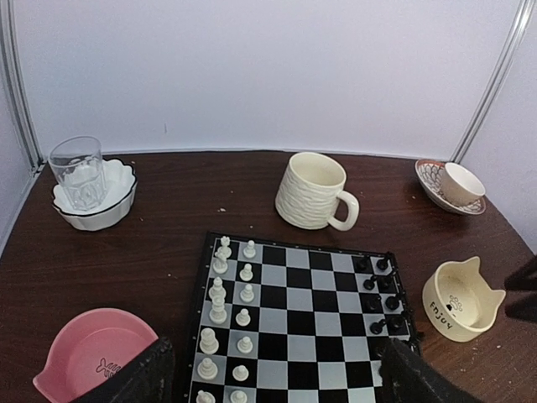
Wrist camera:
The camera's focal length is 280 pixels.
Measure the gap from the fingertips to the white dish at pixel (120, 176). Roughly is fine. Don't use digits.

seventeen inches

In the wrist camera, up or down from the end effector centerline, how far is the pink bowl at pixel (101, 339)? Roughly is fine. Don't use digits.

six inches down

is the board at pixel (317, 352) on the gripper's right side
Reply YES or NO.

YES

